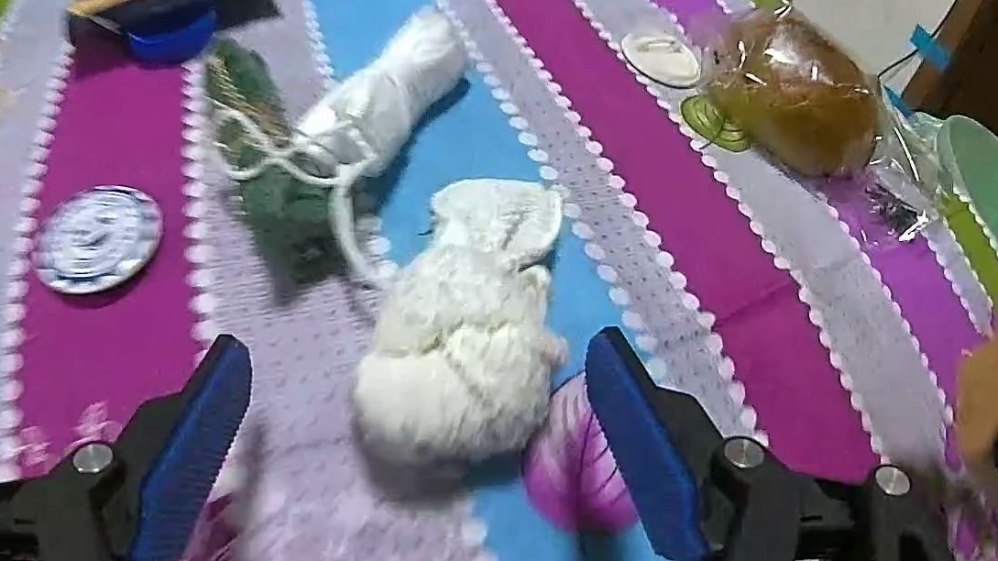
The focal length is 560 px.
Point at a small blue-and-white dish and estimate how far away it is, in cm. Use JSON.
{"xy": [101, 239], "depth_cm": 15.6}
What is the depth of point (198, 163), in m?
0.188
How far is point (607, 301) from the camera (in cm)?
16.6
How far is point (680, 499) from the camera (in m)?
0.068
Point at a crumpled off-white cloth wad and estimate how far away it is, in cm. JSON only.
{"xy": [463, 350], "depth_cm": 11.9}
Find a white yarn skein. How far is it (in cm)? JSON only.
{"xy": [387, 100], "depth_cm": 18.0}
